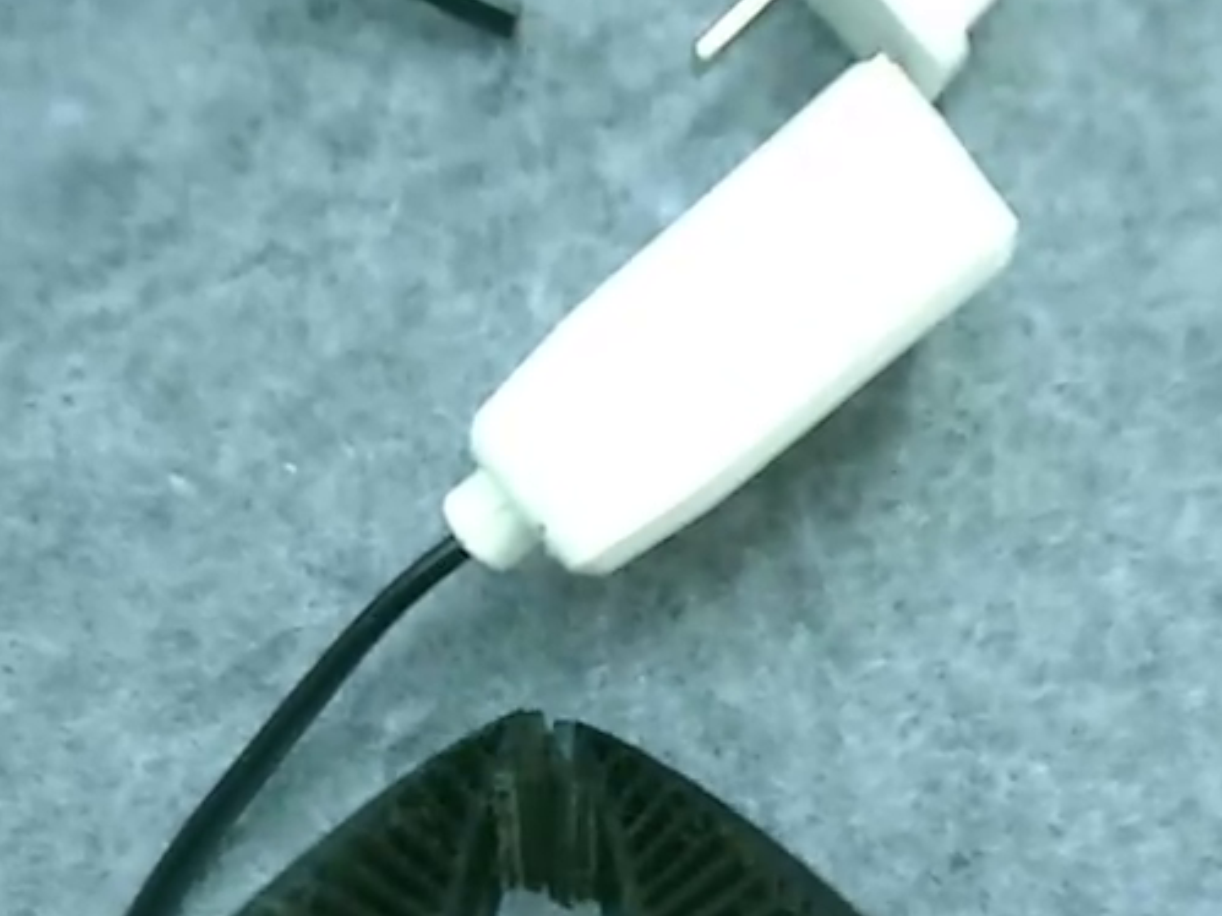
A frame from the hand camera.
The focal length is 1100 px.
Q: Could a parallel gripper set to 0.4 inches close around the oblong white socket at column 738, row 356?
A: Nope.
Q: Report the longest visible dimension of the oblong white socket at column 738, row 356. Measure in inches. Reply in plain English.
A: The longest measurement of the oblong white socket at column 738, row 356 is around 2.2 inches.
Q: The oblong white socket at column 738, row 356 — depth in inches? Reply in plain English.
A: Along the camera's viewing axis, the oblong white socket at column 738, row 356 is 3.8 inches out.
